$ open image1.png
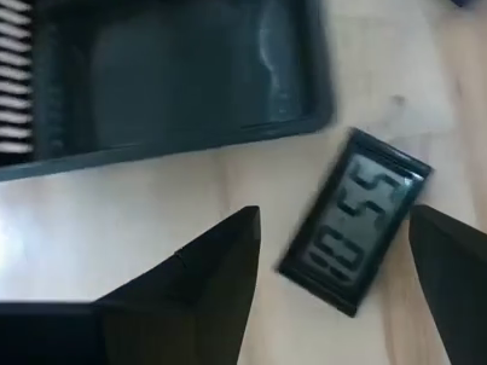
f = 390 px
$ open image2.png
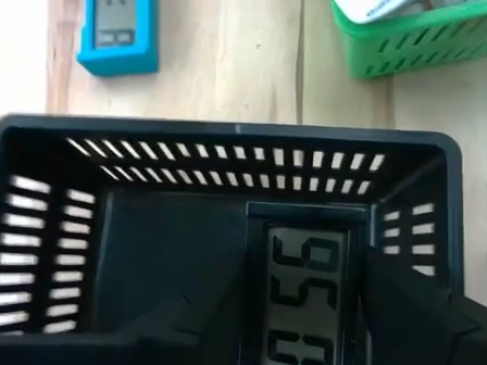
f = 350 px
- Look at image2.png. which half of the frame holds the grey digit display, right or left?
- Left
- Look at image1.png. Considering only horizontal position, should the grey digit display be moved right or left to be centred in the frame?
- Left
